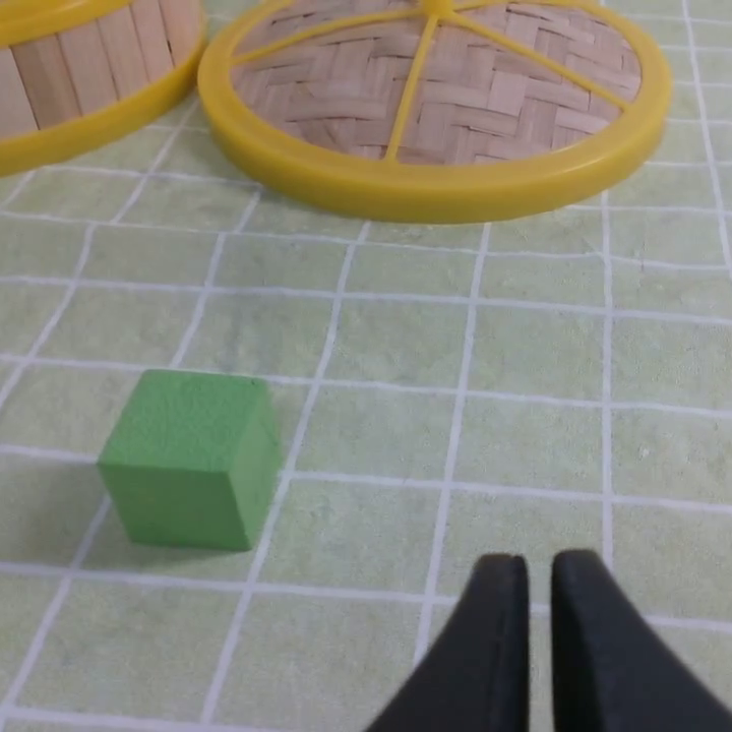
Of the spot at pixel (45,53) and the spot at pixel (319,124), the spot at pixel (45,53) is higher.
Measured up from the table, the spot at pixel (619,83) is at 2 centimeters.
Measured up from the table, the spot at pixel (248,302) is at 0 centimeters.
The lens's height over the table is 22 centimeters.
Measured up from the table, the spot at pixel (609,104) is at 2 centimeters.
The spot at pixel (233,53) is 2 centimeters above the table.
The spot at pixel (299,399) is 0 centimeters above the table.
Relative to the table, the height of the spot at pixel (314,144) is 2 centimeters.
